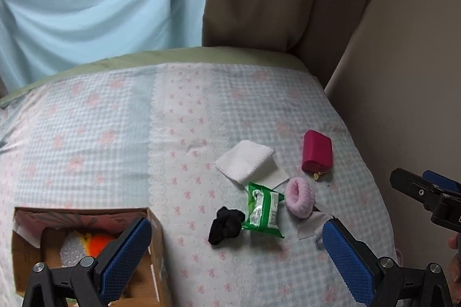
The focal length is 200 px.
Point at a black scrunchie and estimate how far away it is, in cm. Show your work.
Location: (225, 224)
Edges: (212, 222), (239, 233)
Apparent size = sqrt((239 - 212)^2 + (233 - 222)^2) = 29 px
True size: about 5.5 cm
Depth = focal length * true size / apparent size = 200 * 5.5 / 29 = 37.9 cm
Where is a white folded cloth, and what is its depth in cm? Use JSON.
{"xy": [247, 165], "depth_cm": 44.9}
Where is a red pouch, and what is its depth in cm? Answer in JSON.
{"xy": [317, 155], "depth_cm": 46.5}
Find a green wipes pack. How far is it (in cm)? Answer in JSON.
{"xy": [264, 211], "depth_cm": 37.2}
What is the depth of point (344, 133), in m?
0.591
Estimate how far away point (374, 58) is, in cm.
50.8
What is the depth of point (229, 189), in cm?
44.6
